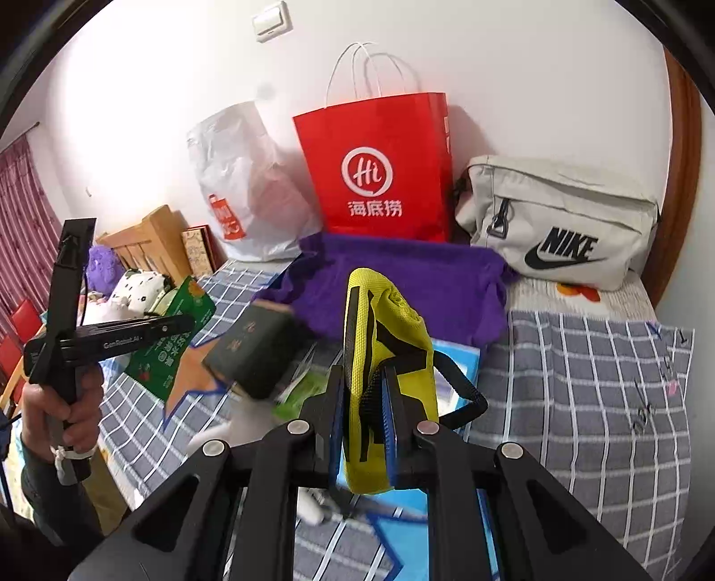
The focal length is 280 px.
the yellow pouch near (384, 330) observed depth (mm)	136
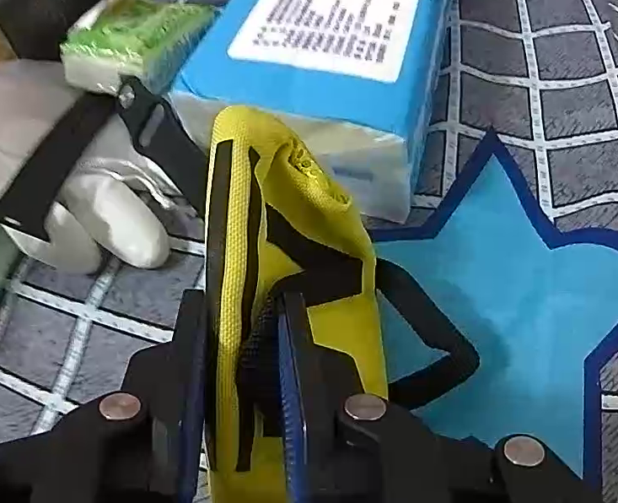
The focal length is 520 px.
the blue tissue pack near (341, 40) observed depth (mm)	178
